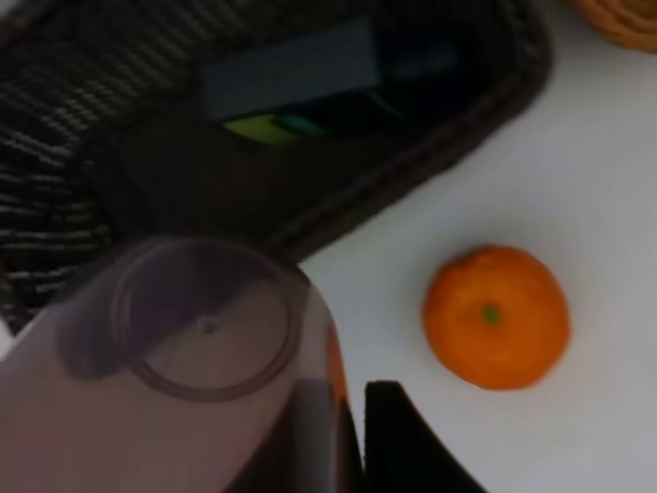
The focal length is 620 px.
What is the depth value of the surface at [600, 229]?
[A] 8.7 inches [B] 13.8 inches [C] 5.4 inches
B
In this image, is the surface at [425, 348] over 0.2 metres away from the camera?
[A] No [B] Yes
B
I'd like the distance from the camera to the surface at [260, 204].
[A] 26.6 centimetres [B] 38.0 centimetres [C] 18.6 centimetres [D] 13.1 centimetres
B
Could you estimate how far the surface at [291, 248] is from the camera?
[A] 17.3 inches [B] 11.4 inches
B
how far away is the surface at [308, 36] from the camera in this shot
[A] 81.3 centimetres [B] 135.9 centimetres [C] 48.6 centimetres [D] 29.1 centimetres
D
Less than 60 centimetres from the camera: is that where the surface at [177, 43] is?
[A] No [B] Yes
B
